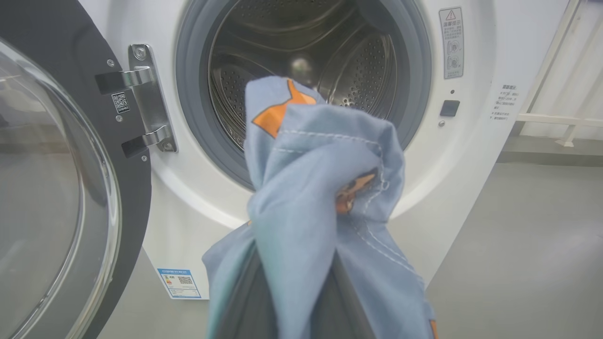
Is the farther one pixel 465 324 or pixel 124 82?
pixel 465 324

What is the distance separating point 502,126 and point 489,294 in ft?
1.606

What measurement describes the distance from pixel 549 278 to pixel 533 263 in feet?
0.174

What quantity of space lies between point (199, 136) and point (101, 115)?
11.8cm

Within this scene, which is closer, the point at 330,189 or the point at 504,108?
the point at 330,189

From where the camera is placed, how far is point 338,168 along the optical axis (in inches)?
2.87

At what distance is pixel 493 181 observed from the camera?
1.048 metres

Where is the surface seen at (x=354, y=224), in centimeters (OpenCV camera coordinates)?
(2.2, 1.9, 9.6)

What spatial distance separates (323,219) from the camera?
0.068m

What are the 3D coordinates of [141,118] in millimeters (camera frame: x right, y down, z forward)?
(-199, -76, 280)

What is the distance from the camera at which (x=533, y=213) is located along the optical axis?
0.851 m

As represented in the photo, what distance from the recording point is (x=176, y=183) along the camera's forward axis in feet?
1.197

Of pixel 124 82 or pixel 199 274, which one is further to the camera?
pixel 199 274

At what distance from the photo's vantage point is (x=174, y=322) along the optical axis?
0.504 meters

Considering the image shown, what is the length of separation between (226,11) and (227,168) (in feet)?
0.682

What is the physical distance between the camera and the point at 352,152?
78mm

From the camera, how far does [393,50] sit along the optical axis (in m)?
0.307
